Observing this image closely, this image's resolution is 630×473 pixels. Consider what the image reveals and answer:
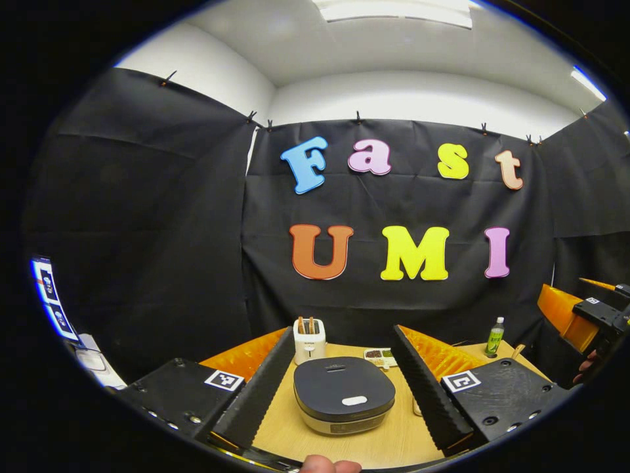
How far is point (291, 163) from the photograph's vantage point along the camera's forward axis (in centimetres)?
111.2

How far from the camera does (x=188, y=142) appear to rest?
0.76 m

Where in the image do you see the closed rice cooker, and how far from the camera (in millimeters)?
[344, 394], 292 millimeters

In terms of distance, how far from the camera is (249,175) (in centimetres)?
113.8

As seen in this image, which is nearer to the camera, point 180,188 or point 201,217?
point 180,188

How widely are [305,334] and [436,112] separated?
1784 millimetres

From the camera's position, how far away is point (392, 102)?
49.34 inches

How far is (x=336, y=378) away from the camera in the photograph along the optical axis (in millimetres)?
354

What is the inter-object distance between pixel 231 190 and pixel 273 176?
254 mm

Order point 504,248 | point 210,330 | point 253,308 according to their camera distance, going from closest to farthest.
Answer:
point 504,248, point 210,330, point 253,308

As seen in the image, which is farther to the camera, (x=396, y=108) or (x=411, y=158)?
(x=396, y=108)

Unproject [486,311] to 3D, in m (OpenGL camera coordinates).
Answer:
(0.790, -0.409, -0.678)

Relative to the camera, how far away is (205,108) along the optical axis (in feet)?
2.54

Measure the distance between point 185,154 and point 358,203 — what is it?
2.921 ft

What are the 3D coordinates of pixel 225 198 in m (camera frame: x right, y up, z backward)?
(-0.476, 0.224, -1.012)

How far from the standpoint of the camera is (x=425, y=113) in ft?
3.73

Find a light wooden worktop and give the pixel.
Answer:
(392,439)

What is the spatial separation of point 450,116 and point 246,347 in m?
1.78

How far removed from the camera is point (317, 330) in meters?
0.71
